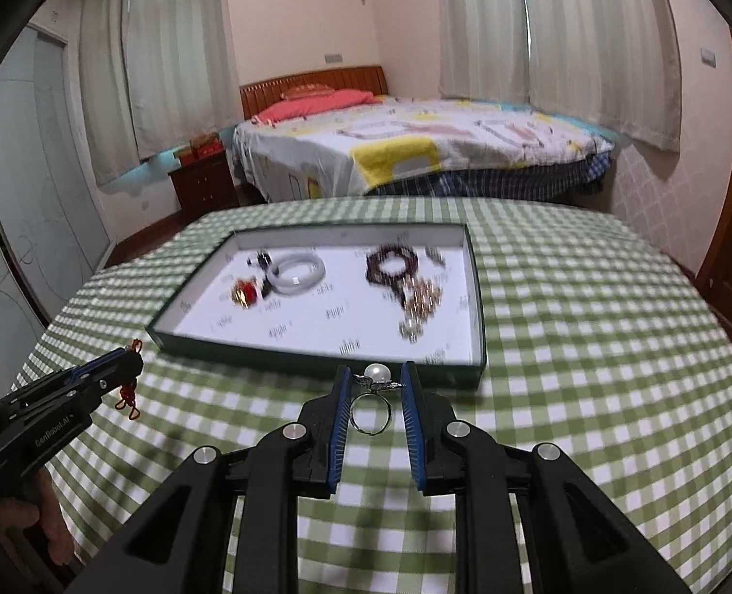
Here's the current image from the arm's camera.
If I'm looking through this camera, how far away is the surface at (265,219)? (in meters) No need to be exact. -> 0.55 m.
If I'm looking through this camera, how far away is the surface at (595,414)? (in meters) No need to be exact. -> 0.16 m.
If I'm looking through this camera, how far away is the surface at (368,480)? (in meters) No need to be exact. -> 0.17 m.
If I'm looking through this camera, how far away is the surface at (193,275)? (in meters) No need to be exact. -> 0.33 m.
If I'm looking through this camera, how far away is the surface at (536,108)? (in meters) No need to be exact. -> 1.28 m.
